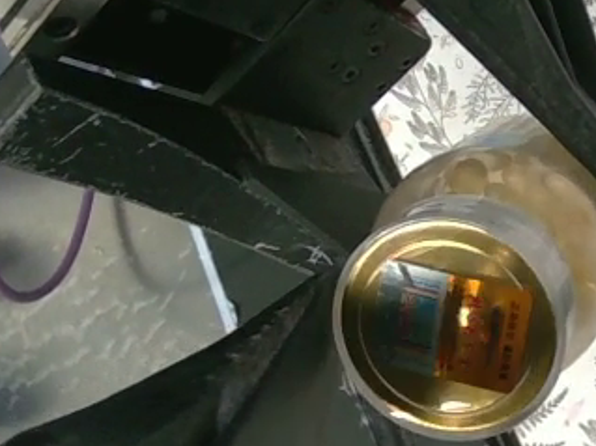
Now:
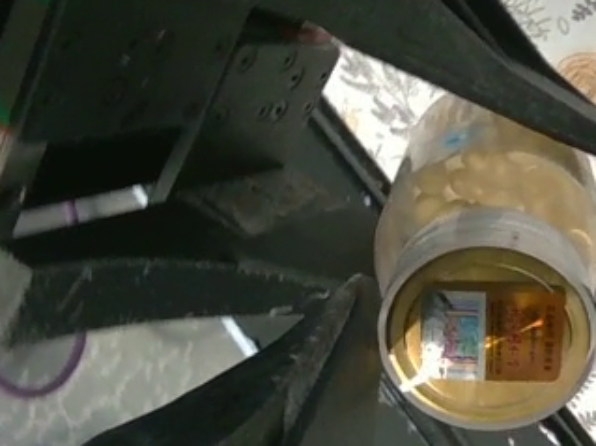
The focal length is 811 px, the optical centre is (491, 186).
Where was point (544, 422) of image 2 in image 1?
[490, 442]
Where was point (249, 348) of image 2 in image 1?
[228, 311]
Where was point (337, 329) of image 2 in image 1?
on the gripper
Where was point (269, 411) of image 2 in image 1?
on the gripper
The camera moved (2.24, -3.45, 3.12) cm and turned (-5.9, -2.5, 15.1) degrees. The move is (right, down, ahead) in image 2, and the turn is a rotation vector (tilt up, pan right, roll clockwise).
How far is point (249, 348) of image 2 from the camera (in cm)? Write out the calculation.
Match in image 1: (228, 311)
Lens distortion: small
Without the rotation = (228, 311) rotated by (5.9, 2.5, -15.1) degrees = (299, 284)
Disparity in y = 284 − 348 = -64 px
Pixels from centre = 284 − 186 = 98 px
Depth = (focal length × move down − pixels from centre × move ahead) / disparity = (811 × (-3.45) − 98 × 3.12) / (-64) = (-2797.95 − 305.76) / (-64) = -3103.71 / (-64) = 48.5 cm
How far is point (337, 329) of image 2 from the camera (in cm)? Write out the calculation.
Match in image 1: it moves with the camera, so can't triangulate
Estimated depth ≈ 10.9 cm
